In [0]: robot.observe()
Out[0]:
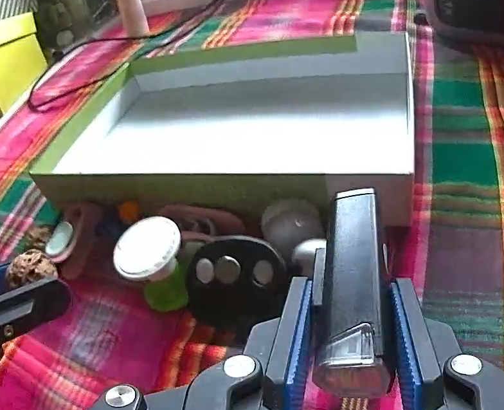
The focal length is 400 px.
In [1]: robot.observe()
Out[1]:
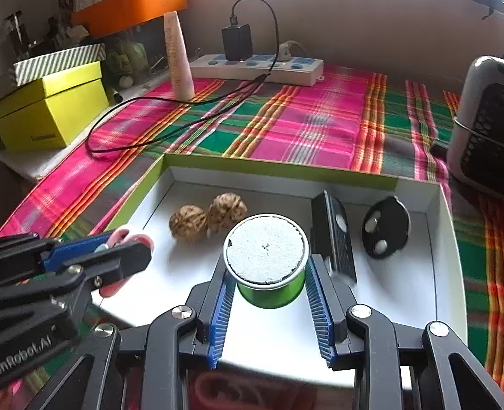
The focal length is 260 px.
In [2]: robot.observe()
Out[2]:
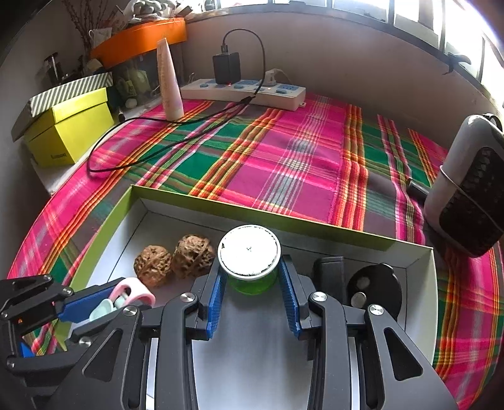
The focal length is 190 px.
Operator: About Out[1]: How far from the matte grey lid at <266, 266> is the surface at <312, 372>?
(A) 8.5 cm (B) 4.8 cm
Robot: (A)
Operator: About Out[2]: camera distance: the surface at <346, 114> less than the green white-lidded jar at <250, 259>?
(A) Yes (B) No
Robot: (B)
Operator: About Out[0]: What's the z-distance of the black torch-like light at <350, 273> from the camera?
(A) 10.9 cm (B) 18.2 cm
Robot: (A)
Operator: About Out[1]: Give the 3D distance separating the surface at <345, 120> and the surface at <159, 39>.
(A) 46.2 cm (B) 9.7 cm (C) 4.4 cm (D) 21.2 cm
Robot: (A)
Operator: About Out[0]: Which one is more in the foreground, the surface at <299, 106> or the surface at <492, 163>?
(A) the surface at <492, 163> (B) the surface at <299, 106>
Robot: (A)
